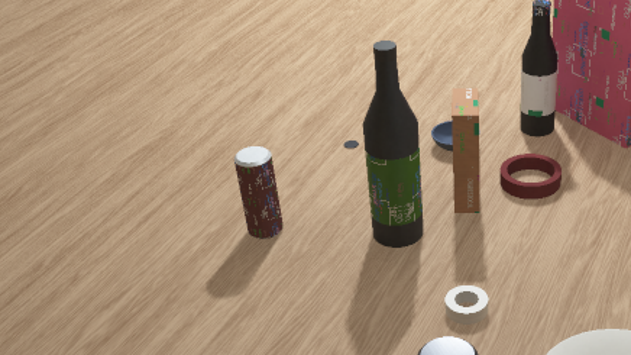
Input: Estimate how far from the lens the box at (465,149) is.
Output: approximately 1.28m
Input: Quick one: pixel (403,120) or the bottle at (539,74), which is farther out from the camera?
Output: the bottle at (539,74)
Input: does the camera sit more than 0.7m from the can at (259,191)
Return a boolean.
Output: true
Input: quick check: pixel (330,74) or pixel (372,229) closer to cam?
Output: pixel (372,229)
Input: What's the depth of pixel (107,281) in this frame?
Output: approximately 1.30m
